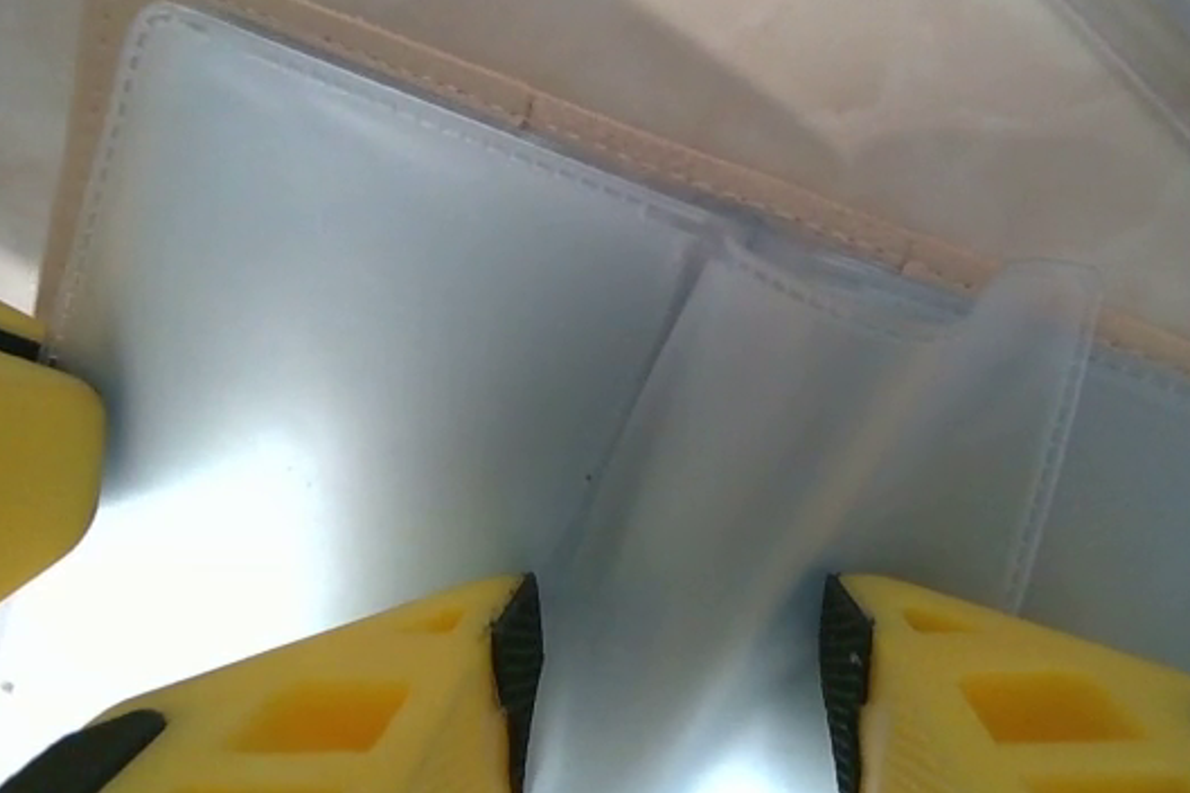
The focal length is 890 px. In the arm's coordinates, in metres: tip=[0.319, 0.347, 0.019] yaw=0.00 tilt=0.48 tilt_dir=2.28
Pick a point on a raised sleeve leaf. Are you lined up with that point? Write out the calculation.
Raised sleeve leaf: pixel (862, 413)
Spot straight below the gripper: (703, 593)
Offset right in the image ≈ 0.017 m
Offset up in the image ≈ 0.022 m
Image right, in the arm's axes = (cos(yaw), sin(yaw)) = (cos(0.00), sin(0.00)) = (1.000, 0.000)
Image up, in the arm's axes = (-sin(yaw), cos(yaw)) = (0.000, 1.000)
Move = offset right × image right + offset up × image up = 0.017 × (1.000, 0.000) + 0.022 × (0.000, 1.000) = (0.017, 0.022) m
New position = tip + move = (0.319, 0.347) + (0.017, 0.022) = (0.336, 0.369) m
Length of the move = √(0.017² + 0.022²) = 0.028 m
Lined up (within 0.02 m)? 0.028 ≥ 0.02, so no
